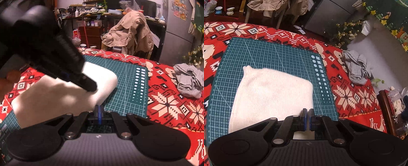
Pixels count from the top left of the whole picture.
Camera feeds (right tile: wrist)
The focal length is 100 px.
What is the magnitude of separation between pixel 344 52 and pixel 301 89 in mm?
312

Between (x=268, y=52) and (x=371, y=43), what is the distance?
1245 mm

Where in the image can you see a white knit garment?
(270, 93)

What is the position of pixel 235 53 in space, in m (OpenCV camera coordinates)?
(-0.175, -0.074, 0.206)

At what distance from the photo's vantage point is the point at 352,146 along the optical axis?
0.05m

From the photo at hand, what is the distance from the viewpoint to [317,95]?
25.8cm

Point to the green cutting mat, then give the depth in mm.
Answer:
(276, 54), 268 mm

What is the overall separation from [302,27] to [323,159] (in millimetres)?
1661

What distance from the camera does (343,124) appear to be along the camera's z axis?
0.265 ft

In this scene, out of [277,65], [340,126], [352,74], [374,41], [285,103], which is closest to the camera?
[340,126]

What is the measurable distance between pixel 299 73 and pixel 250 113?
17.2cm

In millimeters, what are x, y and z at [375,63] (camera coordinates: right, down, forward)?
(787, -232, 960)

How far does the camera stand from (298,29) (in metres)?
1.38

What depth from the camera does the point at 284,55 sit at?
28.0 cm

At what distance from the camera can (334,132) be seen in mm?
68

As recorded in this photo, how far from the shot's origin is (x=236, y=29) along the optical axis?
0.25 metres

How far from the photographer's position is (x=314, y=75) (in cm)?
29.1

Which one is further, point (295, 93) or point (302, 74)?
point (302, 74)

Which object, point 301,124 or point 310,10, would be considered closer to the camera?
point 301,124
